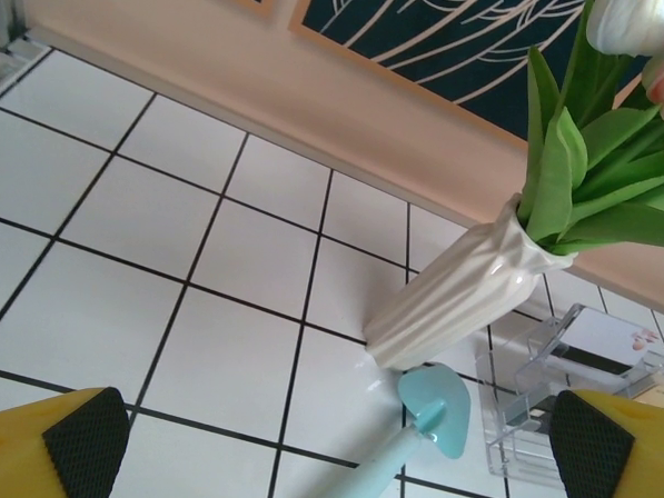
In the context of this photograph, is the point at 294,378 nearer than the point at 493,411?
Yes

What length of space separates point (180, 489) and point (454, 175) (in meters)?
0.43

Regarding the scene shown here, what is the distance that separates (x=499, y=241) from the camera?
10.33 inches

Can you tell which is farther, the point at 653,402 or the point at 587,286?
the point at 587,286

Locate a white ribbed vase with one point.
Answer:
[457,291]

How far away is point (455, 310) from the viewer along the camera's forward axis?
0.969 feet

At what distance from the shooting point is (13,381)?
263 mm

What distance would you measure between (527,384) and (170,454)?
290 mm

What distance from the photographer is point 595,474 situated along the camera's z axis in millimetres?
79

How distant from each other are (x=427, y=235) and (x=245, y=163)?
0.22 meters

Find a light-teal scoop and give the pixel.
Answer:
[424,419]

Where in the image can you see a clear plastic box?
(568, 369)

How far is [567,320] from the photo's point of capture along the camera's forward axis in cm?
34.8

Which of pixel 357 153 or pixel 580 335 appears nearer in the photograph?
pixel 580 335

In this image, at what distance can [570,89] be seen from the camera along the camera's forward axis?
0.20m

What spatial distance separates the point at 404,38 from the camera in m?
0.42

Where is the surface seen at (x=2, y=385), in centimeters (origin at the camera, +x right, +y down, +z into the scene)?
(-19.6, 8.1, 26.0)

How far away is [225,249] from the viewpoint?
37.8cm

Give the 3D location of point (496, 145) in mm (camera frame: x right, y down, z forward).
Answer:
(185, -117, 492)

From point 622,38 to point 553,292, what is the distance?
0.43m
